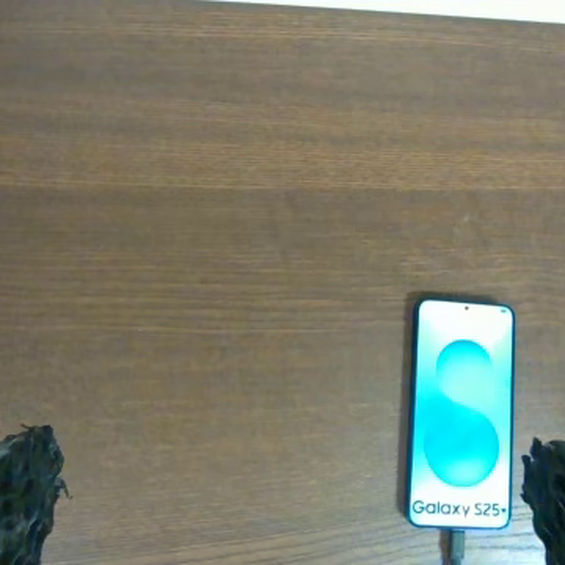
[request] What is the maximum extent of the slim blue-screened smartphone? (in mm) No need to be exact.
[reply] About 158 mm
[request] Could a parallel gripper set to 140 mm close around the slim blue-screened smartphone? Return a boolean.
[reply] True
